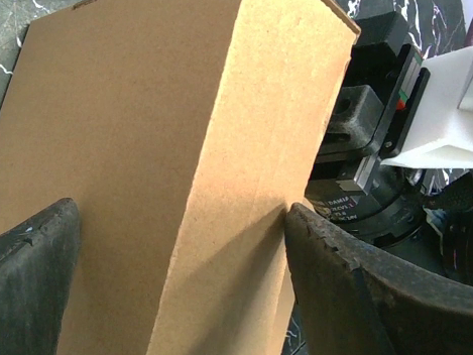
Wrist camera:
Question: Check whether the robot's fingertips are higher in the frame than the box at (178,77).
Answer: No.

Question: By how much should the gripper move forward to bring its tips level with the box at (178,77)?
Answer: About 0.8 inches.

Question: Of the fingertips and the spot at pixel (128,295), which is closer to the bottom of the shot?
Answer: The spot at pixel (128,295).

